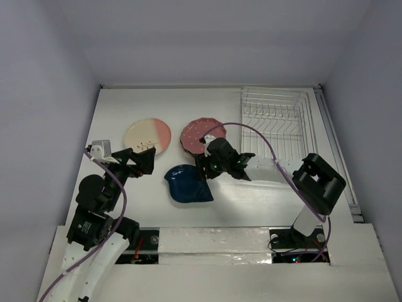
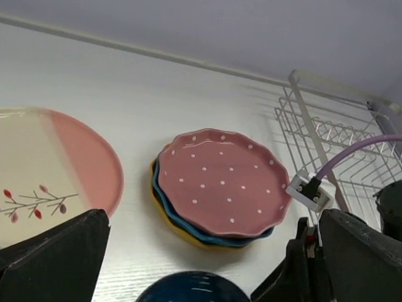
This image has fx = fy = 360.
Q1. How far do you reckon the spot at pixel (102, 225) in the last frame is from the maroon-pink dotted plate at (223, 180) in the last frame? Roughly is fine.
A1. 37cm

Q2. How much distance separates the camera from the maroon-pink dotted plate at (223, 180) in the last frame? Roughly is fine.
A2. 52cm

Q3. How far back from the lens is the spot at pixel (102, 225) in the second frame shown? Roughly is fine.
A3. 15cm

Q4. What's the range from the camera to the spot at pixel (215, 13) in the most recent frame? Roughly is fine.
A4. 73cm

